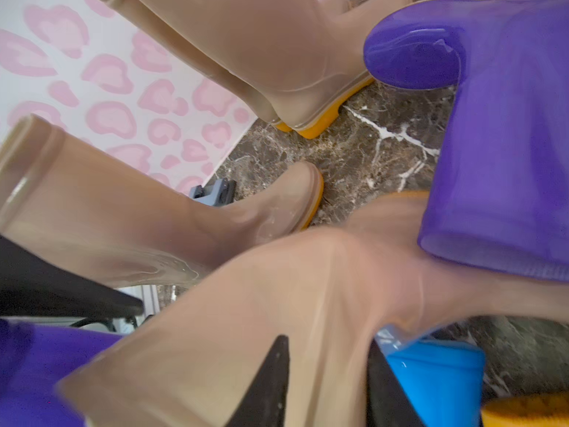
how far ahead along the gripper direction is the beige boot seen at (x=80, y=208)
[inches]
4.3
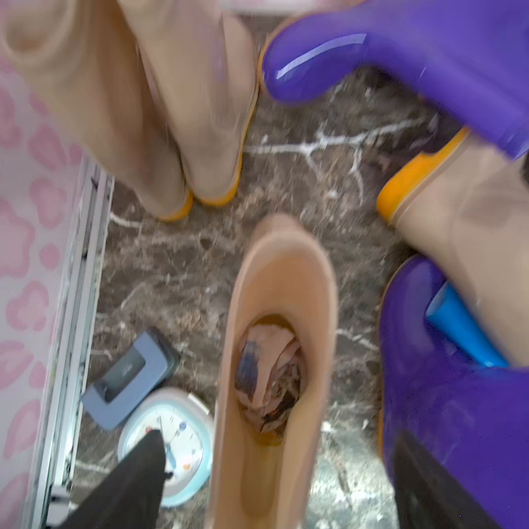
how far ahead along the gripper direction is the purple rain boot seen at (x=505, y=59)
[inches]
12.4
